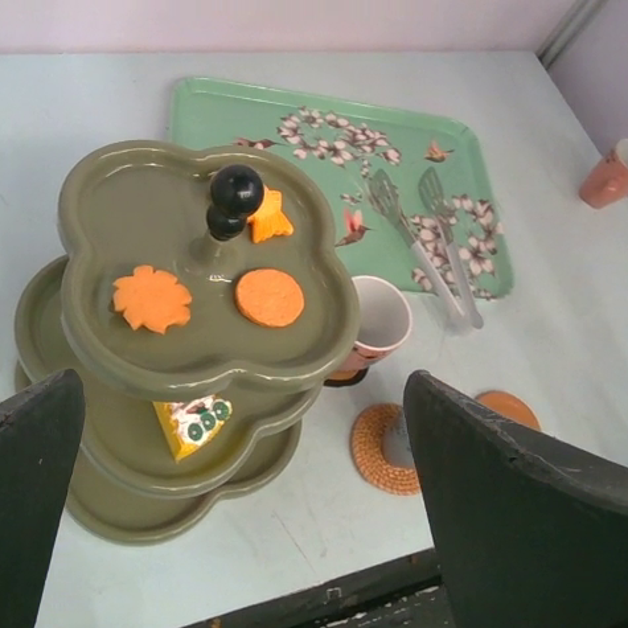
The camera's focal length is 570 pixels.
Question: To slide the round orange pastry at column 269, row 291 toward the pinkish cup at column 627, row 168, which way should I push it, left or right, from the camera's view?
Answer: right

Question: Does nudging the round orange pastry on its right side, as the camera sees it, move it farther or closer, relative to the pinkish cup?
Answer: farther

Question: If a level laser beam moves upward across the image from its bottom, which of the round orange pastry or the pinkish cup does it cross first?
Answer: the round orange pastry

